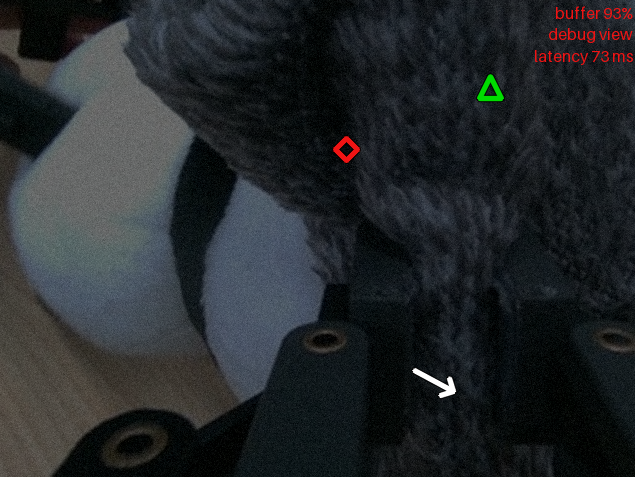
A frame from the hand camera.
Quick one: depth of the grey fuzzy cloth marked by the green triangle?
78 millimetres
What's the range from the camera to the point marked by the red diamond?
92 millimetres
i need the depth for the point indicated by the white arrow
82 millimetres
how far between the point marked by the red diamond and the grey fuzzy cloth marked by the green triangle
26 millimetres
